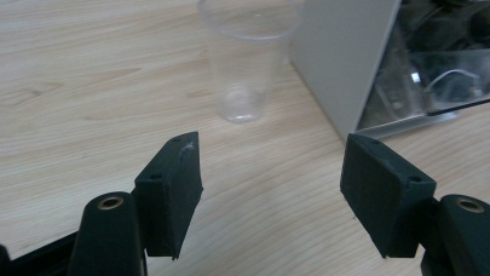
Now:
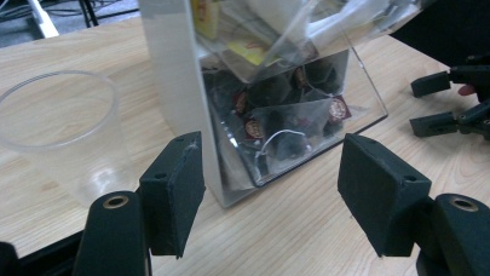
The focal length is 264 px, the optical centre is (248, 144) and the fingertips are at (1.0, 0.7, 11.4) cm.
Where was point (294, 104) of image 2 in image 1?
[459, 51]
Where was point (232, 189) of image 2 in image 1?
[373, 125]
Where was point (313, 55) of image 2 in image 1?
out of view
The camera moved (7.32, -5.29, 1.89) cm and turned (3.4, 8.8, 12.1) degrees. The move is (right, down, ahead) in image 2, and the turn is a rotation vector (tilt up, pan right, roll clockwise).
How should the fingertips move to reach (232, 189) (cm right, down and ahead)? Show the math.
In image 1: (373, 125)
Lens distortion: small
Corrected for the turn = (373, 125) rotated by (-3.4, -8.8, -12.1) degrees = (322, 121)
Shift in x = 322 - 232 = 90 px
Pixels from centre = 322 - 248 = 74 px
Depth = (focal length × move right - pixels from centre × move ahead) / shift = (264 × 7.32 - 74 × 1.89) / 90 = (1932.48 - 139.86) / 90 = 1792.62 / 90 = 19.9 cm
Right of the camera = (x - centre x) × depth / focal length = (232 - 248) × 19.9 / 264 = -1.2 cm
Down from the camera = (y - centre y) × depth / focal length = (189 - 144) × 19.9 / 264 = 3.4 cm
Offset = (right, down, depth) - fingertips = (-1.2, 3.4, 19.9) - (1.0, 0.7, 11.4) = (-2.2, 2.7, 8.5) cm
Between the fingers? no
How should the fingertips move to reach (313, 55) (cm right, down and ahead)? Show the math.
In image 1: out of view, so can't triangulate
Estimated depth ≈ 13.6 cm
Right of the camera = (x - centre x) × depth / focal length = (313 - 248) × 13.6 / 264 = 3.3 cm
Down from the camera = (y - centre y) × depth / focal length = (55 - 144) × 13.6 / 264 = -4.6 cm
Offset = (right, down, depth) - fingertips = (3.3, -4.6, 13.6) - (1.0, 0.7, 11.4) = (2.3, -5.3, 2.2) cm
Between the fingers? no
